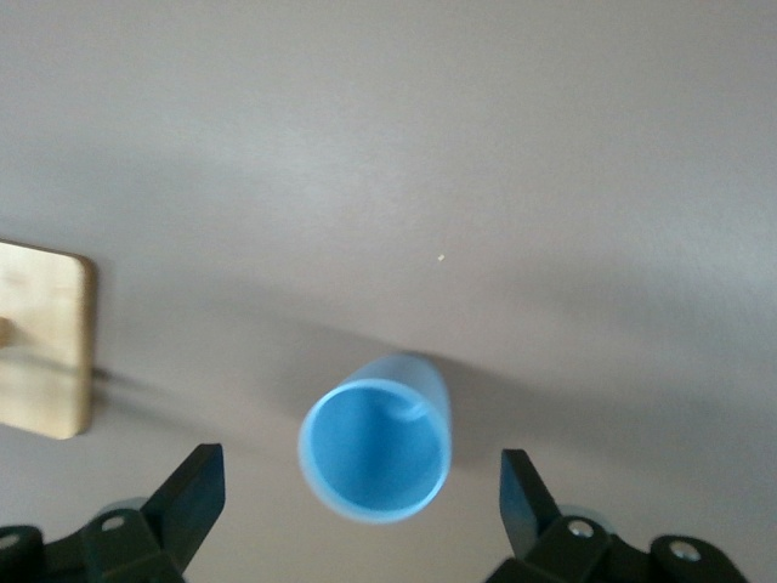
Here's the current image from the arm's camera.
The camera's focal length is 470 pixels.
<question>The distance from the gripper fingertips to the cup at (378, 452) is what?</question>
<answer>around 15.0 centimeters</answer>
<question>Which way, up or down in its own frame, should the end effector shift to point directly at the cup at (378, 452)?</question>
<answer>down</answer>
